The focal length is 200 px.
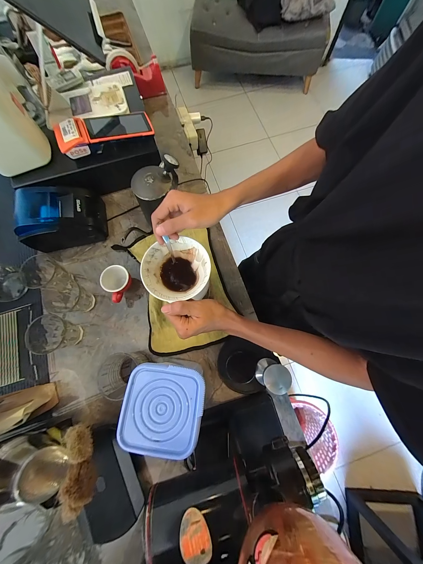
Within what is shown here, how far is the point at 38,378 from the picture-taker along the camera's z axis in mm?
449

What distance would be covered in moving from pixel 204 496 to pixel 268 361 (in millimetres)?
249

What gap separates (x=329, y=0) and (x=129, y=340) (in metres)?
2.791

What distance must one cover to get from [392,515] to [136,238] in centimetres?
183.7

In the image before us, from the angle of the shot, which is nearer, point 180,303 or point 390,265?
point 390,265

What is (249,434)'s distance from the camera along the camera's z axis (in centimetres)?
42.7

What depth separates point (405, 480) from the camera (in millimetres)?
1137

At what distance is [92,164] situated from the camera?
49.2 cm

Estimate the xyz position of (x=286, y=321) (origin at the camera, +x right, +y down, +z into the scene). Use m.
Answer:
(0.160, 0.084, 0.428)

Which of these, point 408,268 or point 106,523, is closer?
point 408,268

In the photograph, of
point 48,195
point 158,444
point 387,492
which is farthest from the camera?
point 387,492

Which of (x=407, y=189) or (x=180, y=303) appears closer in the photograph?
(x=407, y=189)

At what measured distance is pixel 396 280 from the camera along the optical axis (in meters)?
0.187

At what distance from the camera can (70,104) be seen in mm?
519

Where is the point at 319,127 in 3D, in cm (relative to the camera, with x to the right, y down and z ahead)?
(17.7, -25.3, 32.6)

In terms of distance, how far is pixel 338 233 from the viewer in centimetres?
25.5

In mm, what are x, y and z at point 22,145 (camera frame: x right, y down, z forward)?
(-399, -288, 422)

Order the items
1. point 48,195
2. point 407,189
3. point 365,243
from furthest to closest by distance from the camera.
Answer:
point 48,195 > point 365,243 > point 407,189

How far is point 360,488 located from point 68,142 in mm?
2002

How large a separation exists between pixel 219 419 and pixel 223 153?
1971 millimetres

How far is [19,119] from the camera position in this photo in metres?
0.410

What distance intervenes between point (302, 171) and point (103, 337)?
0.542m

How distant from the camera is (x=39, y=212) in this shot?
18.93 inches
